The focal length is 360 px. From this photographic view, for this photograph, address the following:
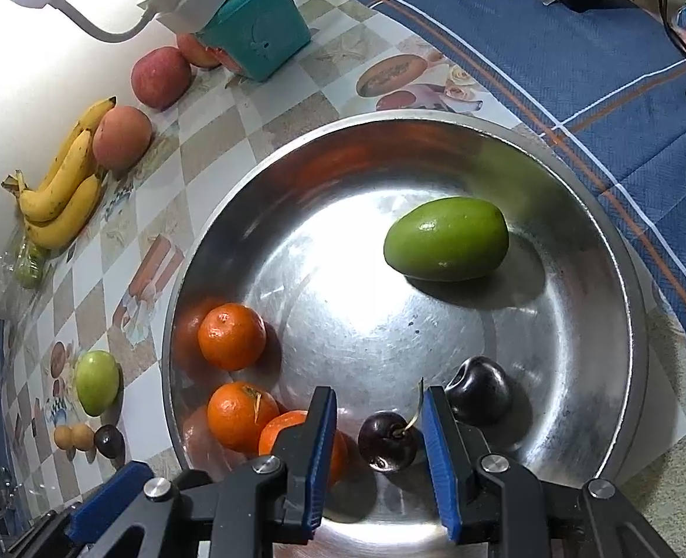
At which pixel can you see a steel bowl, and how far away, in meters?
(437, 122), 0.160 meters

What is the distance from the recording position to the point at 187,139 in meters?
0.305

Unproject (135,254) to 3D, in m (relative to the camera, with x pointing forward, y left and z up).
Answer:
(0.285, 0.187, 0.025)

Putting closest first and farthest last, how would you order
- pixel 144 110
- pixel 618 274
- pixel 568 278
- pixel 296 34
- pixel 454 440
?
pixel 454 440
pixel 618 274
pixel 568 278
pixel 296 34
pixel 144 110

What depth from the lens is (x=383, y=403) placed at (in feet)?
0.536

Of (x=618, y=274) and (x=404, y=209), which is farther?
(x=404, y=209)

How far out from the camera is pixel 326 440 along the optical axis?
0.093 meters

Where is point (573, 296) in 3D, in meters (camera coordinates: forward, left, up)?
(0.134, -0.100, -0.006)

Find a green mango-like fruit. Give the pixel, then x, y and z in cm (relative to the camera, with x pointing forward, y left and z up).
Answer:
(447, 239), at (14.1, -4.2, 1.6)

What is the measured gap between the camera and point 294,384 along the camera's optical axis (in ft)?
0.607

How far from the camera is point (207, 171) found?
10.66 inches

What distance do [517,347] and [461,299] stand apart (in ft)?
0.115

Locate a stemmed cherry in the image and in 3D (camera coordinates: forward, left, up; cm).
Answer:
[387, 439], at (13.4, -1.7, -6.5)

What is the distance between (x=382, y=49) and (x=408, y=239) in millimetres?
185

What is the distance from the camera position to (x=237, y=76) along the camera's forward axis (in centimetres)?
31.2

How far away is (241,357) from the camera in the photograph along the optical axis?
179 mm

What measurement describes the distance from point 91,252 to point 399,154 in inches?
13.63

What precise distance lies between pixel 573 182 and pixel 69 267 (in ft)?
1.605

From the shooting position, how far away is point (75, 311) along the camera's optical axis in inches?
12.49

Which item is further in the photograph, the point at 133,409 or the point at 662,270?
the point at 133,409
